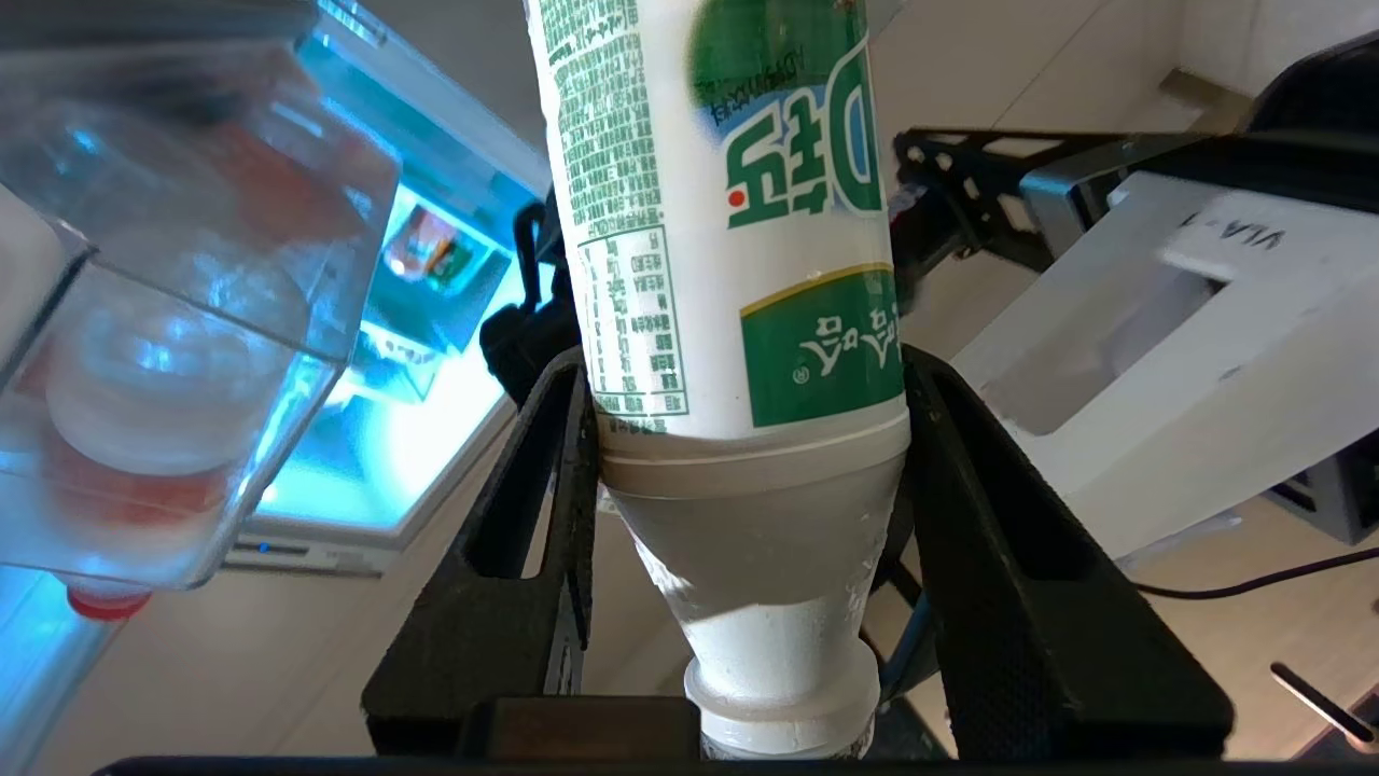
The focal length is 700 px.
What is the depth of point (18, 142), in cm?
19.0
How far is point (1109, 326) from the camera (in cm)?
44.9
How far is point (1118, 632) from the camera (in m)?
0.064
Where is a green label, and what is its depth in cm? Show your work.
Location: (821, 332)
Edge pixels: (812, 281), (834, 414)
Size in pixels = sqrt((834 - 812)^2 + (414 - 281)^2) = 135 px
Actual size: about 1.7 cm
Depth = focal length * actual size / size in pixels = 700 * 1.7 / 135 = 8.8 cm
